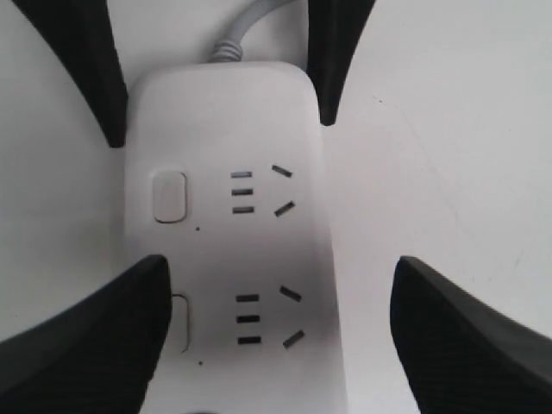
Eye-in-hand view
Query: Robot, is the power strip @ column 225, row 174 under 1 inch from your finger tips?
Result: nope
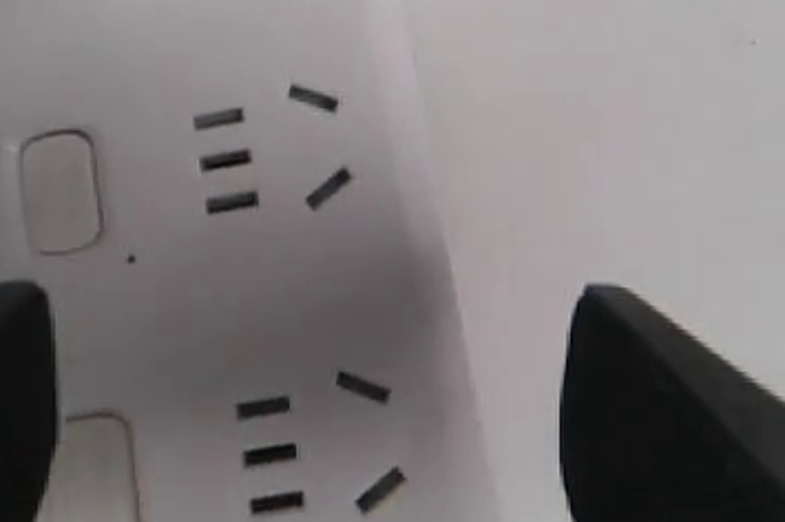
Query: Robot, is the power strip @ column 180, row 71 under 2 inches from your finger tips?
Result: nope
